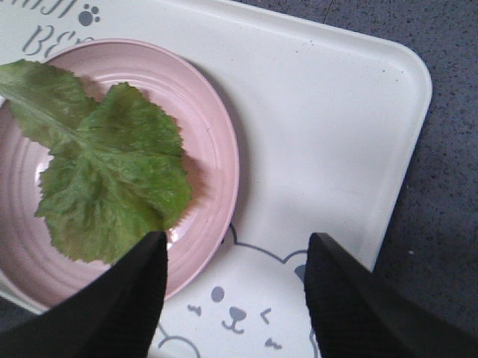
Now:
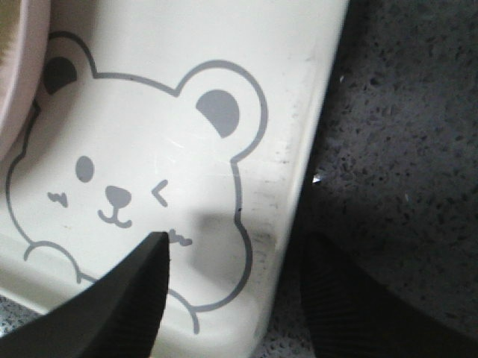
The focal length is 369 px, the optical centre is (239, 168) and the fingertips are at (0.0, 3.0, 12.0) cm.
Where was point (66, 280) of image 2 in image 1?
out of view
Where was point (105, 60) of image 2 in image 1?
[244, 235]
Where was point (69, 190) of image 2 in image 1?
[204, 305]
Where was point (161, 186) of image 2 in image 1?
[267, 311]
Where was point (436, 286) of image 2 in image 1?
out of view
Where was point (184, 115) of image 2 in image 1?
[286, 274]
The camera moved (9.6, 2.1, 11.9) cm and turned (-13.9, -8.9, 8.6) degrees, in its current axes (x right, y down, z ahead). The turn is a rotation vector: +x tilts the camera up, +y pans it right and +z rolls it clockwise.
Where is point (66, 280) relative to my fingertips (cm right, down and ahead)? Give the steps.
Same point in image 1: out of view, so can't triangulate
Estimated depth ≈ 15.7 cm
Right of the camera = (x − centre x) × depth ÷ focal length = (66 − 239) × 15.7 ÷ 369 = -7.4 cm
Down from the camera = (y − centre y) × depth ÷ focal length = (280 − 168) × 15.7 ÷ 369 = 4.8 cm
Offset = (right, down, depth) − fingertips = (-7.4, 4.8, 15.7) − (0.0, 3.0, 12.0) = (-7.4, 1.8, 3.7) cm
Between the fingers? no
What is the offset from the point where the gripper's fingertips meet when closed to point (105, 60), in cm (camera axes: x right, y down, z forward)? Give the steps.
Same point in image 1: (244, 235)
Lens distortion: small
Corrected for the turn = (244, 235) rotated by (13.9, 8.9, -8.6) degrees = (305, 139)
Disparity in x = 305 − 105 = 200 px
Pixels from centre = 305 − 239 = 66 px
Depth = (focal length × move right − pixels from centre × move ahead) ÷ disparity = (369 × 9.6 − 66 × 11.9) ÷ 200 = (3542.4 − 785.4) ÷ 200 = 2757 ÷ 200 = 13.8 cm
Right of the camera = (x − centre x) × depth ÷ focal length = (105 − 239) × 13.8 ÷ 369 = -5.0 cm
Down from the camera = (y − centre y) × depth ÷ focal length = (60 − 168) × 13.8 ÷ 369 = -4.0 cm
Offset = (right, down, depth) − fingertips = (-5.0, -4.0, 13.8) − (0.0, 3.0, 12.0) = (-5.0, -7.0, 1.8) cm
Between the fingers? no
